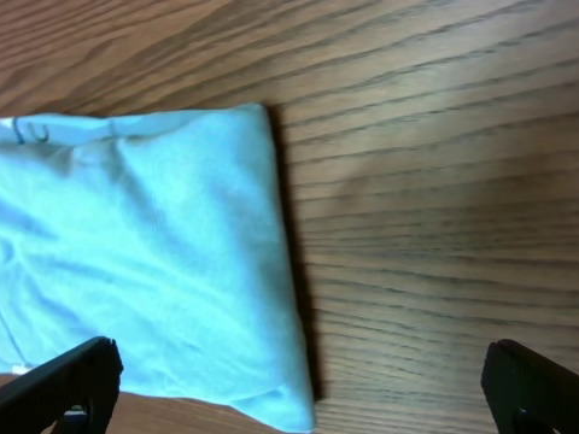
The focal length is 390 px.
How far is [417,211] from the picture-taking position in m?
0.165

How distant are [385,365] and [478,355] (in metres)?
0.044

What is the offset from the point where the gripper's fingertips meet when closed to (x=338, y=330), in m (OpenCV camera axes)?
(0.022, 0.024, 0.104)

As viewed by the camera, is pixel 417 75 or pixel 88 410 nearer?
pixel 88 410

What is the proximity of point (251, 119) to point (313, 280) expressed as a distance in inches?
3.31

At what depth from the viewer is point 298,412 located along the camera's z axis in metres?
0.200

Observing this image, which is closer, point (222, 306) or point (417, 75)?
point (417, 75)

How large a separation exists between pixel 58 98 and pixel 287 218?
0.163 meters

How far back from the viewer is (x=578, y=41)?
0.127 m

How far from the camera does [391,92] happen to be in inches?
6.17

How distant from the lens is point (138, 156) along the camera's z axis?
0.610ft

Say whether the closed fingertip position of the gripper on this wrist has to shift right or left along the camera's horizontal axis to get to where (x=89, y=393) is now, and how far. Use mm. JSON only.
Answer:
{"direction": "left", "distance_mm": 45}

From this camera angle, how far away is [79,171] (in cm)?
19.8

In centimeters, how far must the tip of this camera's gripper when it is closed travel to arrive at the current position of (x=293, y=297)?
9.6

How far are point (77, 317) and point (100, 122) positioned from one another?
12.5cm

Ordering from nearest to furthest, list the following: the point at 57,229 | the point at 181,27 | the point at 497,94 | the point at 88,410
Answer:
the point at 88,410
the point at 497,94
the point at 181,27
the point at 57,229

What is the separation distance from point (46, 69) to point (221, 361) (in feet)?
0.656

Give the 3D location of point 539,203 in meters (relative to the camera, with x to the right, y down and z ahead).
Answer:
(0.095, -0.005, 0.145)

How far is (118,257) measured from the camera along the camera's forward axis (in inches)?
8.74

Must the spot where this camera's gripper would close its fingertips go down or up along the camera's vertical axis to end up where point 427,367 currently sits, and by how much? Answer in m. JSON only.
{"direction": "down", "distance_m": 0.037}

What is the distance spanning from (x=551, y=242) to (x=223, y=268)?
0.135 metres

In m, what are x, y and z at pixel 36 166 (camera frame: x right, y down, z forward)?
(-0.134, -0.027, 0.210)

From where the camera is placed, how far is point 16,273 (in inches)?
10.23

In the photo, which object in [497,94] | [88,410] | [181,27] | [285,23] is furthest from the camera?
[181,27]

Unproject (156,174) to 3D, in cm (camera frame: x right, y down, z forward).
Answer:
(-6.1, -2.0, 18.1)

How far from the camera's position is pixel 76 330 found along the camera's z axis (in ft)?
0.831

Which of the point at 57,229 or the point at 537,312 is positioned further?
the point at 57,229
